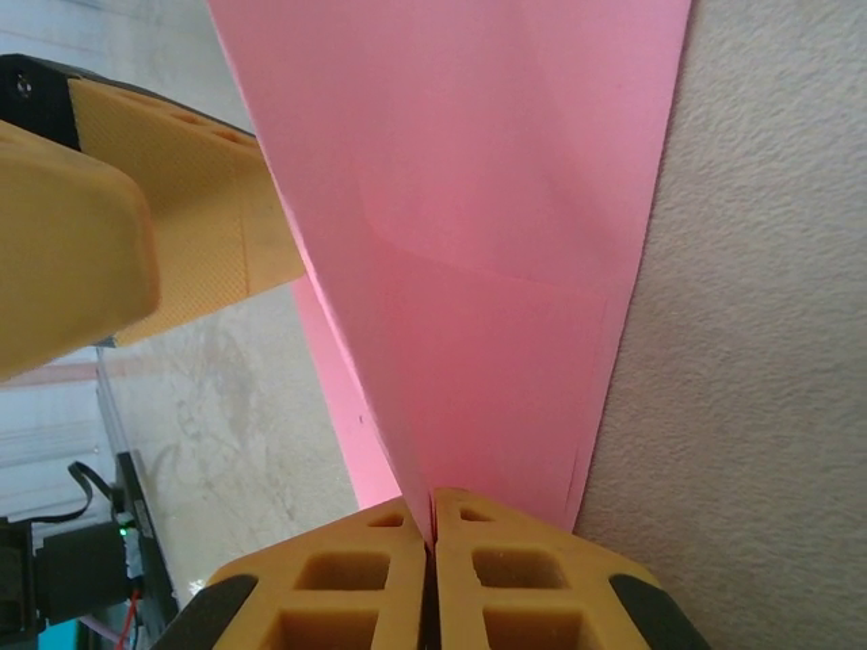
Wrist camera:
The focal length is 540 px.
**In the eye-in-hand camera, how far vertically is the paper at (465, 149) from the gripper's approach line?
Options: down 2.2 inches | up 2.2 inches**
up 2.2 inches

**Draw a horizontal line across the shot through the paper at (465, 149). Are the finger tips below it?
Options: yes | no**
yes

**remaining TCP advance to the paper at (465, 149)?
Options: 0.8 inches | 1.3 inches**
1.3 inches

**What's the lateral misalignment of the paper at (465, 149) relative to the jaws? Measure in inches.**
Right 0.2 inches

